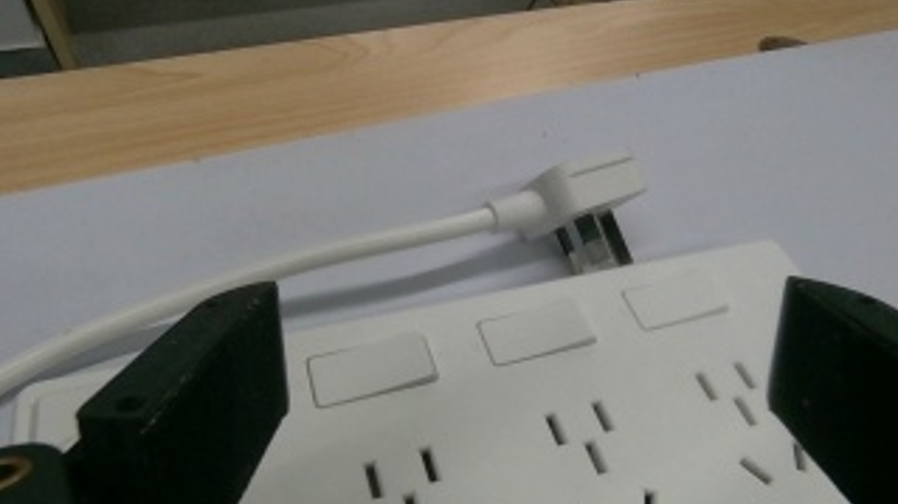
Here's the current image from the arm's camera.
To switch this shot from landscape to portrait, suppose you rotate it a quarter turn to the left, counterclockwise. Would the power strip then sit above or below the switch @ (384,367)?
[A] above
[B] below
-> A
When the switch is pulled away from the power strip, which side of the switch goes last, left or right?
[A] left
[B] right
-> B
